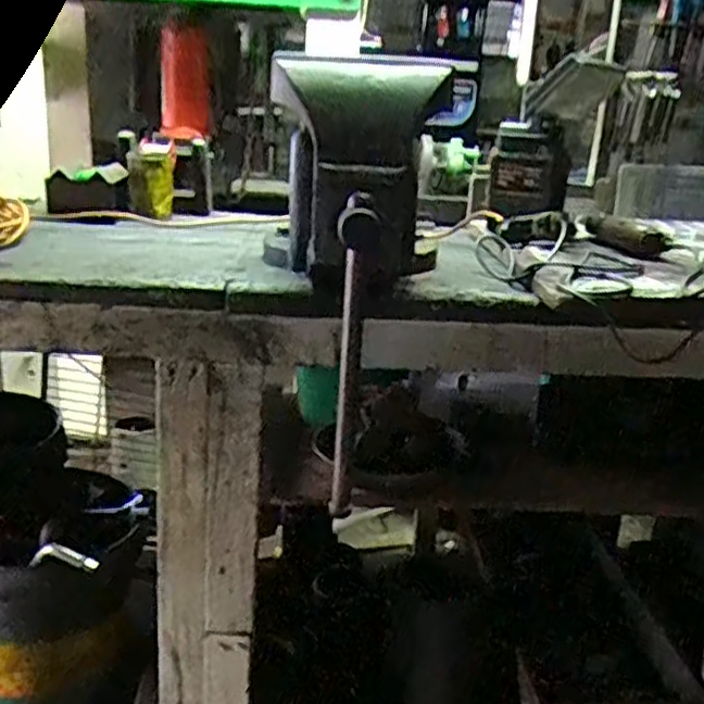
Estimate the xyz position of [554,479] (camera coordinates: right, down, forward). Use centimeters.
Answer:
(35.7, 22.5, 132.5)

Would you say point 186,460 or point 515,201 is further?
point 515,201

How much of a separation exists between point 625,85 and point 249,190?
1.038m

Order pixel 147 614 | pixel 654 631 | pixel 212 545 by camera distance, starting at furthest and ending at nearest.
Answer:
1. pixel 654 631
2. pixel 147 614
3. pixel 212 545

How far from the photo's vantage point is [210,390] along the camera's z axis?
0.982 metres

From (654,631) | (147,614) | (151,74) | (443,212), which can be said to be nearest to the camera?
(147,614)

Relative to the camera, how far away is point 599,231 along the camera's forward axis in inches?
47.99

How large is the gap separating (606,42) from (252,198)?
3.355 ft

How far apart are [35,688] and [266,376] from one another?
1.968 ft

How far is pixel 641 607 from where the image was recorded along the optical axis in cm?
134.6

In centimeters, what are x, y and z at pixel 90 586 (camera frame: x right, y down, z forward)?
(-40.0, 35.8, 115.2)

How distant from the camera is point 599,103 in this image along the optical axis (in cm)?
132.1

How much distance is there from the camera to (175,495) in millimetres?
1020

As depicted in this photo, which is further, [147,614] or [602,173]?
[602,173]

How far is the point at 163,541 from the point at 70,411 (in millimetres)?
768

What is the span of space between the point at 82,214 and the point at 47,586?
62.3cm

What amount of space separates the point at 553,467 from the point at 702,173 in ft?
1.907

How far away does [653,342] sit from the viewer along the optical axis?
3.131ft

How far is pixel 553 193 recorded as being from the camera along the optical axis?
115.9 cm

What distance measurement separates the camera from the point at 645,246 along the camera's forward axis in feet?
3.563

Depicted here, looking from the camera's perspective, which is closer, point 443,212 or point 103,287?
point 103,287

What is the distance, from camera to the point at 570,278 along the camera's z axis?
0.939 meters

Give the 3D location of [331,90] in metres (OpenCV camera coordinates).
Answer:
(-0.022, -0.286, 0.823)
